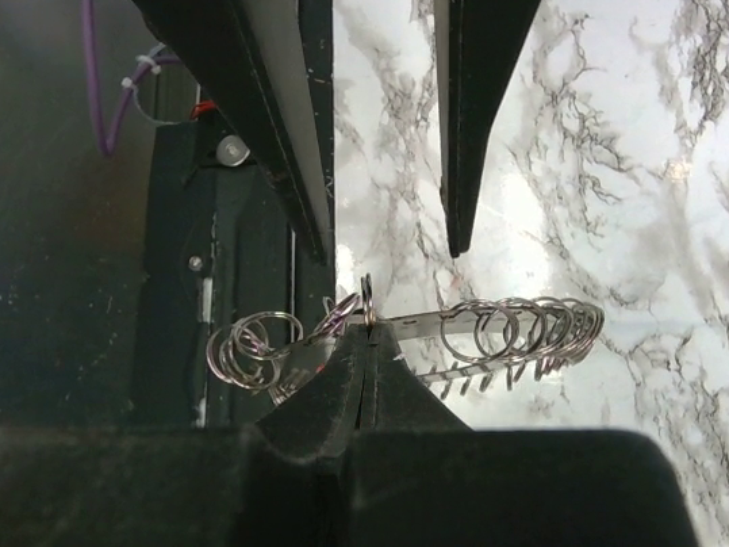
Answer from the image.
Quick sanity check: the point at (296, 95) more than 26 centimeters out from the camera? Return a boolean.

False

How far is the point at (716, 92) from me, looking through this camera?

Approximately 39 centimeters.

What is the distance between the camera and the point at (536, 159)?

Approximately 40 centimeters.

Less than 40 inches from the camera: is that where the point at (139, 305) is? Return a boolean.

True

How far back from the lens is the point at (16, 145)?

Approximately 51 centimeters.

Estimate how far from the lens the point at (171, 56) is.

Approximately 51 centimeters.

